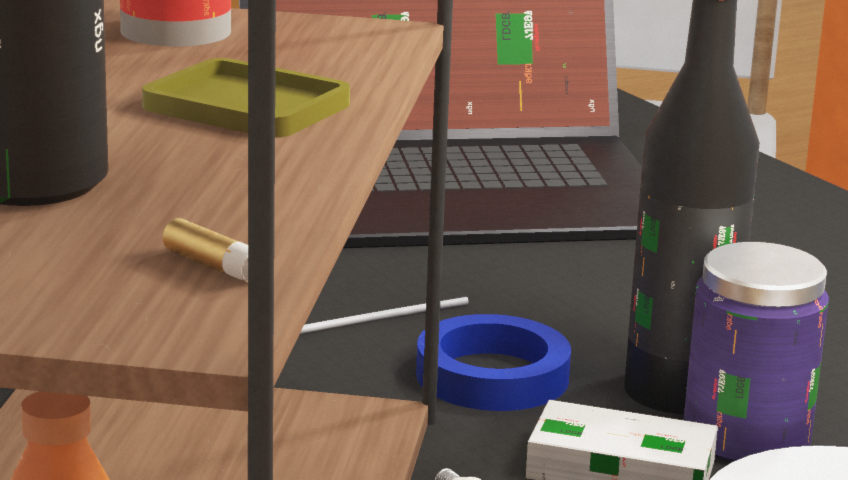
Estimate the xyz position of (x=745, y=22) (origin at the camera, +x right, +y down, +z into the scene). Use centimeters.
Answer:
(46.9, -31.7, 278.7)

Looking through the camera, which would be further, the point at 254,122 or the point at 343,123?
the point at 343,123

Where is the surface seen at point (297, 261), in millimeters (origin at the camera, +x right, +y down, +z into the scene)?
(-54, 9, 814)

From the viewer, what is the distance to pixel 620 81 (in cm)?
455.3

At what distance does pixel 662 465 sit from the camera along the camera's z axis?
1.182m

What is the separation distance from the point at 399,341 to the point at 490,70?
0.477 m

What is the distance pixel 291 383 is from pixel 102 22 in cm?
51.0

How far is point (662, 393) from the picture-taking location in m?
1.303

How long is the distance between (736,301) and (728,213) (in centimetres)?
7.7

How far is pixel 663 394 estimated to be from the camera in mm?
1303

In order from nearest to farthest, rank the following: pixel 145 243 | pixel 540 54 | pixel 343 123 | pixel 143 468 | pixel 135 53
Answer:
1. pixel 145 243
2. pixel 343 123
3. pixel 135 53
4. pixel 143 468
5. pixel 540 54

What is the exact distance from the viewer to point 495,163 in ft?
5.688

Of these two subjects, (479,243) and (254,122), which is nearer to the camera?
(254,122)

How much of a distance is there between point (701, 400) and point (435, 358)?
0.175m

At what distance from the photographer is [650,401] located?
4.298ft

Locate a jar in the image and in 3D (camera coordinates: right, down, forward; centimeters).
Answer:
(757,347), at (21.0, 6.8, 120.2)

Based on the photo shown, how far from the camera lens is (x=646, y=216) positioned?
1.275 m

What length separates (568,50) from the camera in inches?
71.67
